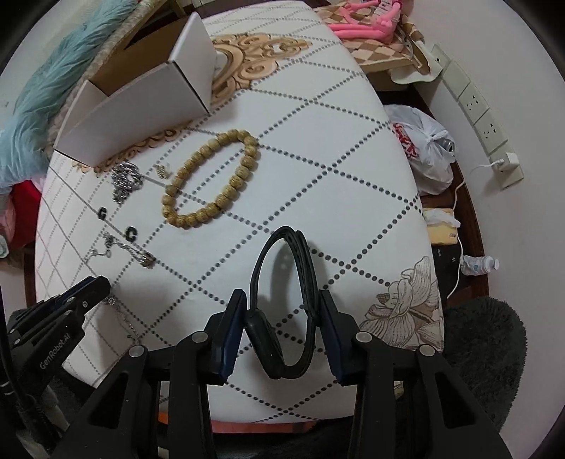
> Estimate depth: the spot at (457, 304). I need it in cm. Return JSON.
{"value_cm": 46.5}
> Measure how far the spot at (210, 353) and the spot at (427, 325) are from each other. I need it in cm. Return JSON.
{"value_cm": 13.7}
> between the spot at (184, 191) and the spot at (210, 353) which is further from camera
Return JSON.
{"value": "spot at (184, 191)"}
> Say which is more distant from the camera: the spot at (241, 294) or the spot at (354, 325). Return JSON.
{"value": "spot at (241, 294)"}
